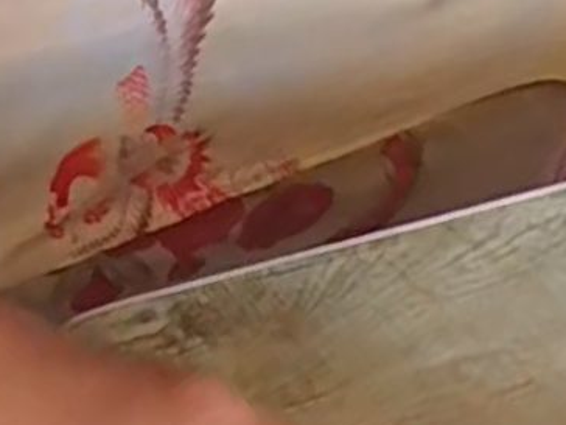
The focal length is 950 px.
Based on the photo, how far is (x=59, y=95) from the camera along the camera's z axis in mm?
681

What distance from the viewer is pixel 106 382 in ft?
0.878

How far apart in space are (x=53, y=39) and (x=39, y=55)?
0.049 ft

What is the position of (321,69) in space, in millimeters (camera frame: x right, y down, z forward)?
(31, -116, 773)

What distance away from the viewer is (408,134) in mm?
876

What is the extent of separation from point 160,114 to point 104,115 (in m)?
0.047

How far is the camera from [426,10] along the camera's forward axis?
30.71 inches

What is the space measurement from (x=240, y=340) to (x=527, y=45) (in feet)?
1.863

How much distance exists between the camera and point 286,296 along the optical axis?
0.395 m

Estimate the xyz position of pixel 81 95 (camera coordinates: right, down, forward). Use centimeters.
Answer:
(-14.8, -8.6, 68.8)

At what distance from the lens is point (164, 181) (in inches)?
30.80

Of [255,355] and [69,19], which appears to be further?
[69,19]

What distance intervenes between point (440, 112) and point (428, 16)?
11.5 cm

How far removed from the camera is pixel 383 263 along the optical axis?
1.340ft

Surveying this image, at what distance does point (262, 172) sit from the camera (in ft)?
2.678

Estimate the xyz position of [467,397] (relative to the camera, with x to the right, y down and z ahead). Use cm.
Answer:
(6.7, 6.7, 37.2)

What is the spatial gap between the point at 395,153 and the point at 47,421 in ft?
2.152

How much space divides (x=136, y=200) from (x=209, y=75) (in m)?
0.127

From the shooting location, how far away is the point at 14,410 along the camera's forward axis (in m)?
0.260
